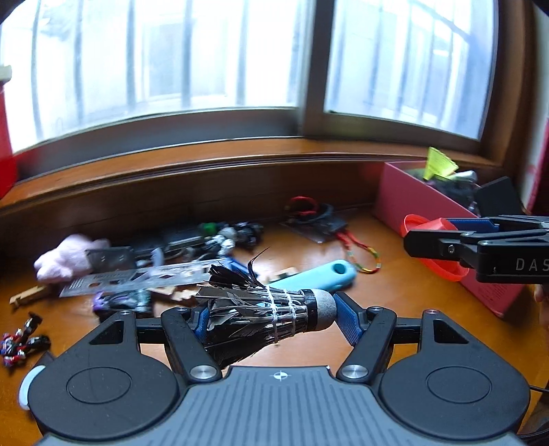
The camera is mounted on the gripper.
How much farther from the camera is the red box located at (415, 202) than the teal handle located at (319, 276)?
6.6 centimeters.
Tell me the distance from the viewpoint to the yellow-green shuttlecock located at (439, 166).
38.9 centimeters.
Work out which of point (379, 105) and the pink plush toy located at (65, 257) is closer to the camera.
The pink plush toy located at (65, 257).
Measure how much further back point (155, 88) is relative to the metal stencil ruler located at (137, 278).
17.6 centimeters.
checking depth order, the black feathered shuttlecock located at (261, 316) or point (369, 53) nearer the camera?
The black feathered shuttlecock located at (261, 316).
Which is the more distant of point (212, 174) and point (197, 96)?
Point (197, 96).
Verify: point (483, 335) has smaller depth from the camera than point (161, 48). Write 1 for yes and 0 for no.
1
